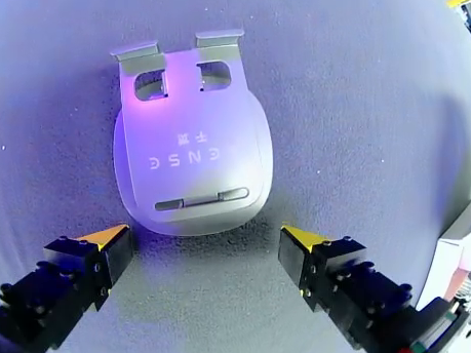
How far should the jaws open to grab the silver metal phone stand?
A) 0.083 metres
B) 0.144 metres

A

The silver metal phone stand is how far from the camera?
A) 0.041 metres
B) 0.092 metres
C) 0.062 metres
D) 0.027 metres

B

